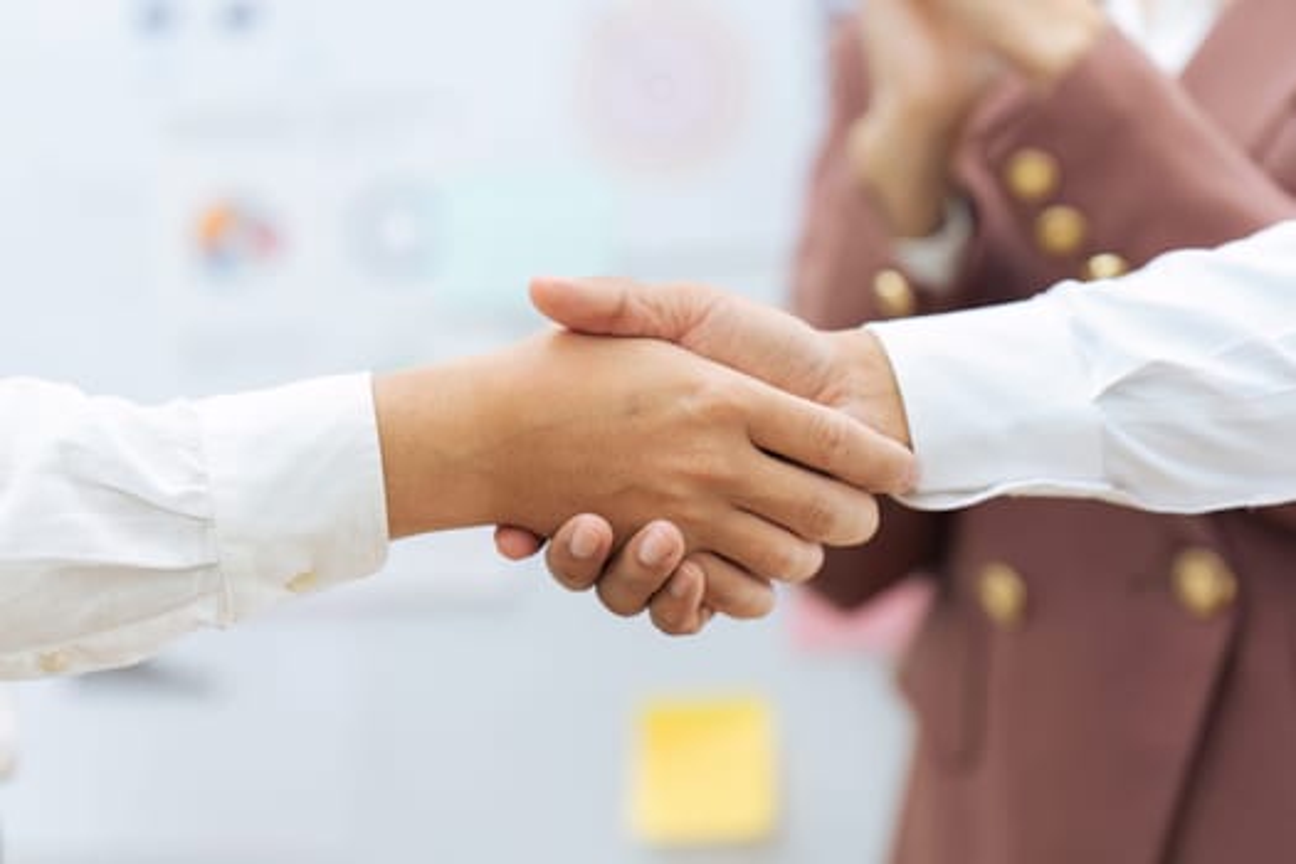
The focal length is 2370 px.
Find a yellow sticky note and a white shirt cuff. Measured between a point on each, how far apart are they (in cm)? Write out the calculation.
Yellow sticky note: pixel (704, 773), depth ≈ 125.3 cm
White shirt cuff: pixel (294, 490), depth ≈ 80.2 cm
Difference in the image plane ≈ 22.0 cm
Depth difference = 125.3 - 80.2 = 45.1 cm
Total distance = sqrt(difference in the image plane^2 + depth difference^2) = sqrt(22.0^2 + 45.1^2) = 50.2 cm
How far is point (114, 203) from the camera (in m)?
1.276
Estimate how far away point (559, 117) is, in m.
1.239
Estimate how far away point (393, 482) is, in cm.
82.0
